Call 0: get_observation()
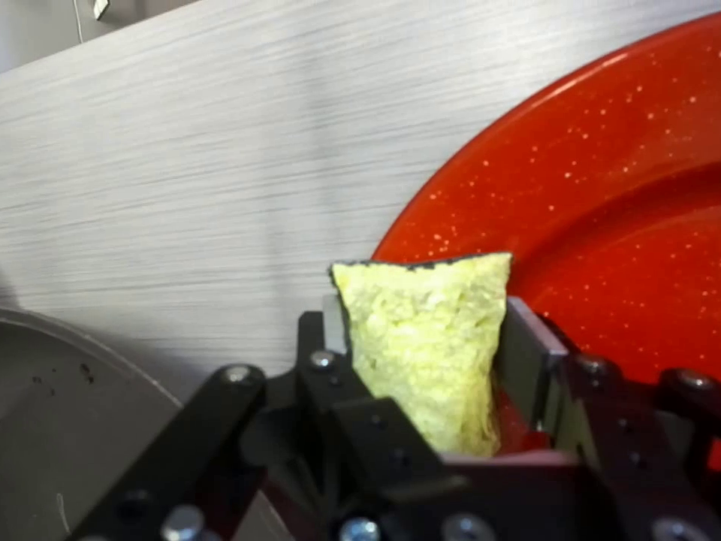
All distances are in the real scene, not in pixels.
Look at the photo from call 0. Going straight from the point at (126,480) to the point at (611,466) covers 7.8 centimetres.
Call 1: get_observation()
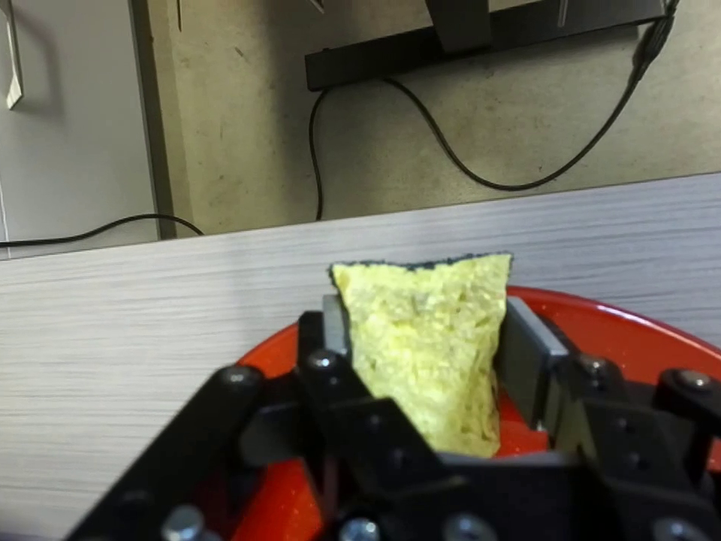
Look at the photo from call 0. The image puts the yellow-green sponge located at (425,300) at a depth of 15.3 centimetres.
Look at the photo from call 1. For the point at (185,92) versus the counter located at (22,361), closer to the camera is the counter located at (22,361).
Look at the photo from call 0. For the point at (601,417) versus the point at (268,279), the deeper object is the point at (268,279).
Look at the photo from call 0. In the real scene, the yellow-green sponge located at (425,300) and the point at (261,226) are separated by 8.9 centimetres, point to point.
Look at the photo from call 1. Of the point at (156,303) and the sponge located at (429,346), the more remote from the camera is the point at (156,303).
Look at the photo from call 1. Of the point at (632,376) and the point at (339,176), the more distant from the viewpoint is the point at (339,176).
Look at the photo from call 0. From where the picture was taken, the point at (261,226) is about 21.6 centimetres away.
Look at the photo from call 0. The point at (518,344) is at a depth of 15.3 centimetres.
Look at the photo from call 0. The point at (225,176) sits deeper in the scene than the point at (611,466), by 12.8 centimetres.
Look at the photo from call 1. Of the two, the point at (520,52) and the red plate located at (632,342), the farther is the point at (520,52).
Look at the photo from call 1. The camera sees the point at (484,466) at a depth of 10.0 centimetres.
